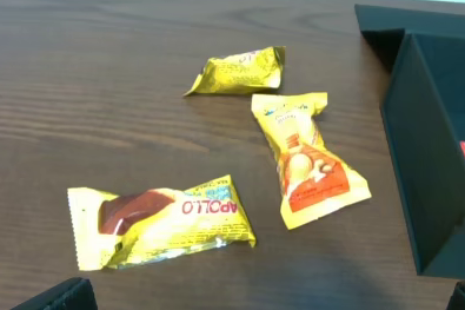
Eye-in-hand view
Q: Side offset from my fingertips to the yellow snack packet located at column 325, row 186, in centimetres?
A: right: 4.1
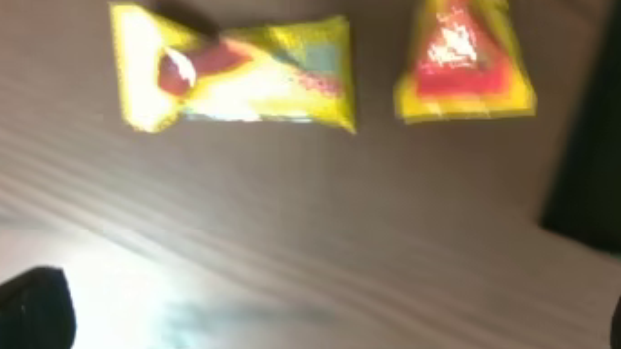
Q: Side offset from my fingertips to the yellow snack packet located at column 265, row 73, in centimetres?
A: left: 3.3
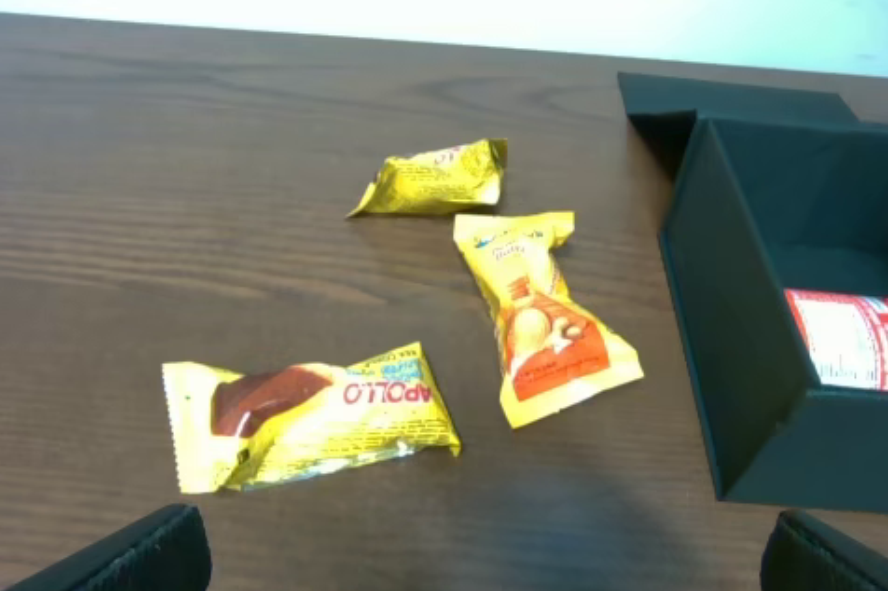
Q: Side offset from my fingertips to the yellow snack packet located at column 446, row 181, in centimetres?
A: left: 2.1
